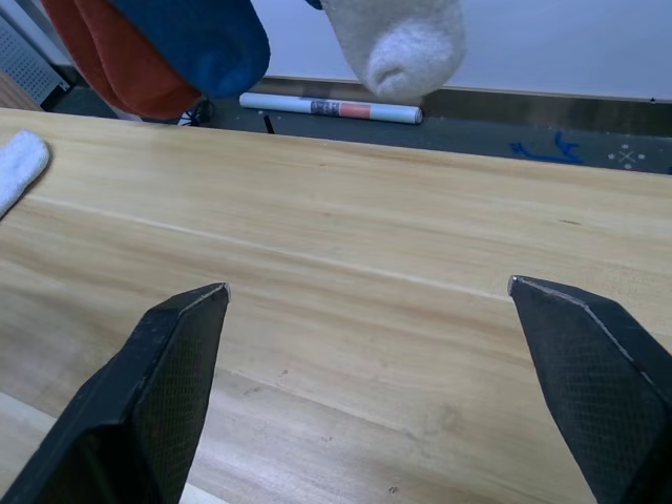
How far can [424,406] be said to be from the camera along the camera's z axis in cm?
23.0

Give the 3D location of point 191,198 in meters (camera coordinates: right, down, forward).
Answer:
(-0.131, -0.047, 0.369)

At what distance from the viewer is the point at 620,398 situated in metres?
0.065

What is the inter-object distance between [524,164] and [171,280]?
11.43 inches

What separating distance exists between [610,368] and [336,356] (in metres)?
0.203

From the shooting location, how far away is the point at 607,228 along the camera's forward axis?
27.3cm

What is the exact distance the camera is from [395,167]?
1.122 ft

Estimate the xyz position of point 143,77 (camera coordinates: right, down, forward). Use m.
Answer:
(-0.165, -0.148, 0.345)

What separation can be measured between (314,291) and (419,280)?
0.073 meters

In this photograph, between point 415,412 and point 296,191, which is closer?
point 415,412

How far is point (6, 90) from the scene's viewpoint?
50.1cm

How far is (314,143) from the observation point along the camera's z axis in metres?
0.376

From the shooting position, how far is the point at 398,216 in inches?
12.32

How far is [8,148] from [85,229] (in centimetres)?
13.4

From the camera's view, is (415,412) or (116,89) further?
(116,89)

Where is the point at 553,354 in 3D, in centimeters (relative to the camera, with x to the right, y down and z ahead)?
(4.5, 2.2, 8.5)

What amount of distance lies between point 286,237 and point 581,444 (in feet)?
0.876

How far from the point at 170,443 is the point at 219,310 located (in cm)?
3.8

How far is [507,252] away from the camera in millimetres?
279

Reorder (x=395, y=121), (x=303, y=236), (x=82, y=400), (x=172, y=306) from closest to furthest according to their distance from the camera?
1. (x=82, y=400)
2. (x=172, y=306)
3. (x=303, y=236)
4. (x=395, y=121)

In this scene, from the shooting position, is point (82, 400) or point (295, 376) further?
point (295, 376)

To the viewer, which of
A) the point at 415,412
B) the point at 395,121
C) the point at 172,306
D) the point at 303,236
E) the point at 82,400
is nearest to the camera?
the point at 82,400

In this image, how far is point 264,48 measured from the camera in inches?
14.33
